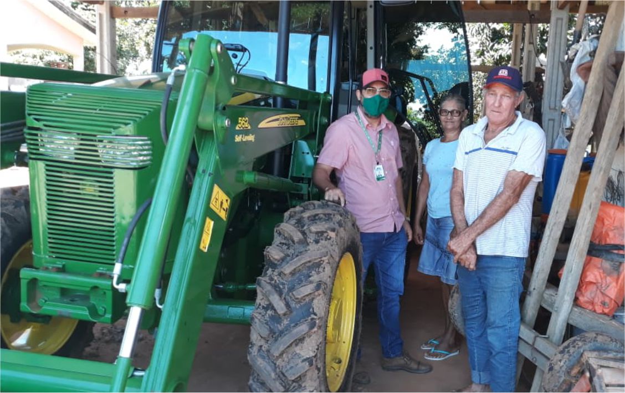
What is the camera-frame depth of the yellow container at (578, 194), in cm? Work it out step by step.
Edges: (586, 171), (572, 217)
True span parallel to the image plane ~ 30.1 cm
Span in pixels = sqrt((586 - 572)**2 + (217 - 171)**2) = 48 px
Focal length ~ 610 px
Distance = focal length * true span / span in pixels = 610 * 30.1 / 48 = 382.5 cm
